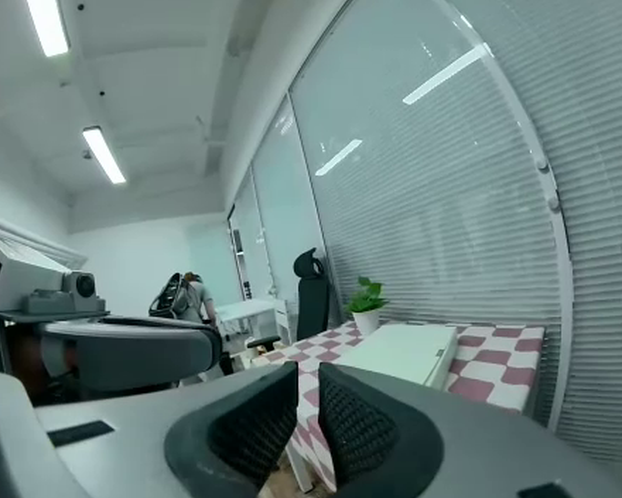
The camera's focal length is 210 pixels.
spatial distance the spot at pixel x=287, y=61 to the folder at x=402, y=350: 191 centimetres
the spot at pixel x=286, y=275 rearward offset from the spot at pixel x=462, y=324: 129 centimetres
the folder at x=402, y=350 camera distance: 48 centimetres
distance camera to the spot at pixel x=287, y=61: 133 centimetres
